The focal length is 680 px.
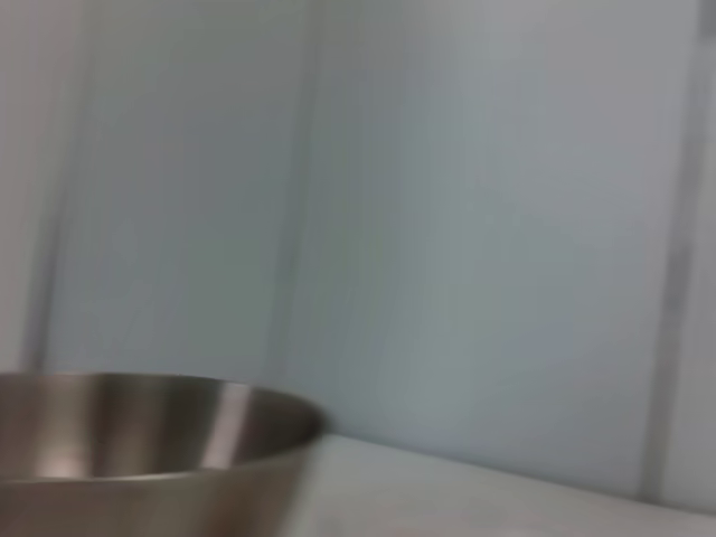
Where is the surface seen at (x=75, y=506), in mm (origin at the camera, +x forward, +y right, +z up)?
(234, -99, -81)

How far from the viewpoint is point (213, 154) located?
0.860m

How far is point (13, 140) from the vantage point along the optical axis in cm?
89.1

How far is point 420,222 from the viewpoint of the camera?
0.704m

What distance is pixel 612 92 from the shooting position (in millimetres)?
603

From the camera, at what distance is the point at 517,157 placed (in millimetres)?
649

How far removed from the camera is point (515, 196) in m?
0.649

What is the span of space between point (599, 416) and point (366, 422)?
0.243 metres

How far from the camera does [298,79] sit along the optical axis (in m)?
0.799

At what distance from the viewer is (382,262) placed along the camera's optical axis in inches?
28.66

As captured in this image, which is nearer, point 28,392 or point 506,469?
point 28,392

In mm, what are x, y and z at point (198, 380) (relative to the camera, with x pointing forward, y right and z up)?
(440, -108, -72)

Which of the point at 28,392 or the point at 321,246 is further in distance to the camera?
the point at 321,246

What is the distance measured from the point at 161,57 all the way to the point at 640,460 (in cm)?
75.0

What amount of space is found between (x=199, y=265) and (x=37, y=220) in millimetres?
253

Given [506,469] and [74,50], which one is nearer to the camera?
[506,469]

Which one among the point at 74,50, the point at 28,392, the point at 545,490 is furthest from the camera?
the point at 74,50

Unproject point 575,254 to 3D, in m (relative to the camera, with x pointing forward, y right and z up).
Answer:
(0.615, 0.190, 0.014)

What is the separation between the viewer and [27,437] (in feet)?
1.341

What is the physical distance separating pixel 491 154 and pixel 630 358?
229 millimetres

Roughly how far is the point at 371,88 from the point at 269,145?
5.94 inches

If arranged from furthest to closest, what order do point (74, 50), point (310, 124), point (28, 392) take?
point (74, 50)
point (310, 124)
point (28, 392)

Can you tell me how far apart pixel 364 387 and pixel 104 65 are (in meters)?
0.600
